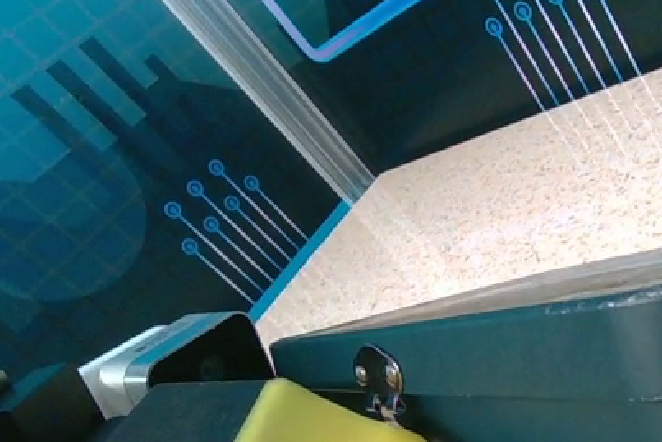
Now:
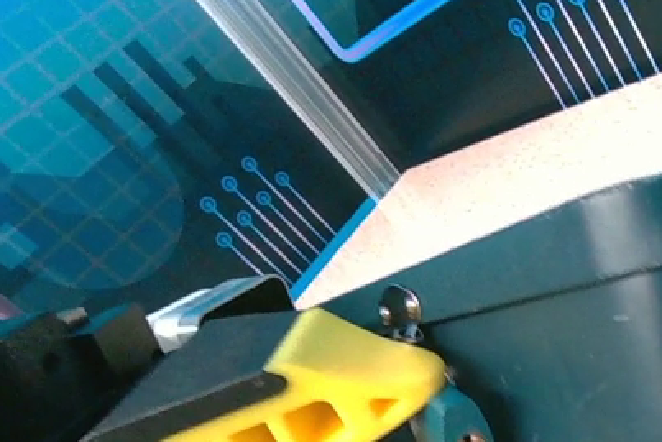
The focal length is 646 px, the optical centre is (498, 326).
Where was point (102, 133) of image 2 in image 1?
[57, 136]
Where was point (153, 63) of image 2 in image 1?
[112, 61]
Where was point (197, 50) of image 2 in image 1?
[160, 48]
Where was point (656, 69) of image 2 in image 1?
[637, 71]
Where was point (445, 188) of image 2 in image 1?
[421, 192]
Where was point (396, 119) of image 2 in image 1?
[370, 120]
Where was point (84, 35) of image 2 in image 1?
[36, 32]
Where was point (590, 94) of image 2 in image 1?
[570, 96]
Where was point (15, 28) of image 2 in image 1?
out of view
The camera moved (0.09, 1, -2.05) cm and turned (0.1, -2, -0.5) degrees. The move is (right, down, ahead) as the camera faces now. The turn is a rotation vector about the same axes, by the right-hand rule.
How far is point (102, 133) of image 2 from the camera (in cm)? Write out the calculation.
Match in image 1: (57, 136)
Lens distortion: too large to triangulate
Estimated depth ≈ 67.5 cm
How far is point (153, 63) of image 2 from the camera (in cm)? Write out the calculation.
Match in image 1: (112, 61)
Lens distortion: small
Corrected for the turn = (112, 61) rotated by (-0.1, 2, 0.5) degrees = (144, 64)
Shift in x = 144 - 153 = -9 px, too small to triangulate
Estimated depth ≈ 70.9 cm
